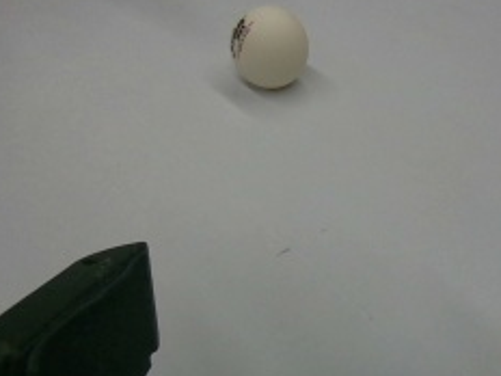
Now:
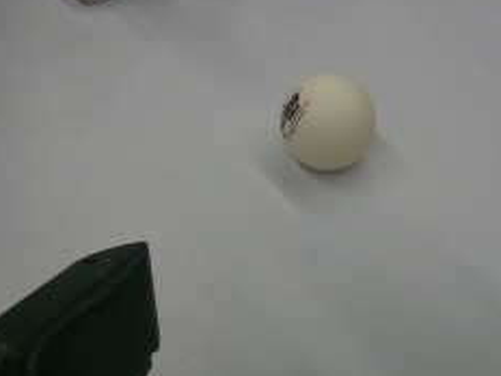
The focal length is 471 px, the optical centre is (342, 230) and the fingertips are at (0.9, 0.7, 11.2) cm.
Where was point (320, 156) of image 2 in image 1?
[263, 73]
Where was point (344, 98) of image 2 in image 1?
[281, 23]
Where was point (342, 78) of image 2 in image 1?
[279, 9]
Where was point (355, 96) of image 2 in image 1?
[290, 22]
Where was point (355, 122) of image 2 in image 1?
[291, 44]
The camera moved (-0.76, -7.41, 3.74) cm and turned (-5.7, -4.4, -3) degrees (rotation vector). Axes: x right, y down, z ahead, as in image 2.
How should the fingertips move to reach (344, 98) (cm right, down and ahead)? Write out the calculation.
Same point in image 1: (281, 23)
Lens distortion: small
With the camera's turn undone = (281, 23) rotated by (5.7, 4.4, 3) degrees = (328, -36)
Parallax in y = -36 − 98 = -134 px
Pixels from centre = -36 − 230 = -266 px
Depth = (focal length × move down − pixels from centre × move ahead) ÷ parallax = (471 × (-7.41) − (-266) × 3.74) ÷ (-134) = (-3490.11 − (-994.84)) ÷ (-134) = -2495.27 ÷ (-134) = 18.6 cm
Right of the camera = (x − centre x) × depth ÷ focal length = (344 − 342) × 18.6 ÷ 471 = 0.1 cm
Down from the camera = (y − centre y) × depth ÷ focal length = (98 − 230) × 18.6 ÷ 471 = -5.2 cm
Offset = (right, down, depth) − fingertips = (0.1, -5.2, 18.6) − (0.9, 0.7, 11.2) = (-0.8, -5.9, 7.4) cm
Would the fingertips close on that exact spot? no
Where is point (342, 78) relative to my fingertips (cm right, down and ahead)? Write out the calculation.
Same point in image 1: (279, 9)
Lens distortion: small
With the camera's turn undone = (279, 9) rotated by (5.7, 4.4, 3) degrees = (327, -52)
Parallax in y = -52 − 78 = -130 px
Pixels from centre = -52 − 230 = -282 px
Depth = (focal length × move down − pixels from centre × move ahead) ÷ parallax = (471 × (-7.41) − (-282) × 3.74) ÷ (-130) = (-3490.11 − (-1054.68)) ÷ (-130) = -2435.43 ÷ (-130) = 18.7 cm
Right of the camera = (x − centre x) × depth ÷ focal length = (342 − 342) × 18.7 ÷ 471 = 0.0 cm
Down from the camera = (y − centre y) × depth ÷ focal length = (78 − 230) × 18.7 ÷ 471 = -6.0 cm
Offset = (right, down, depth) − fingertips = (0.0, -6.0, 18.7) − (0.9, 0.7, 11.2) = (-0.9, -6.7, 7.5) cm
Would the fingertips close on that exact spot? no
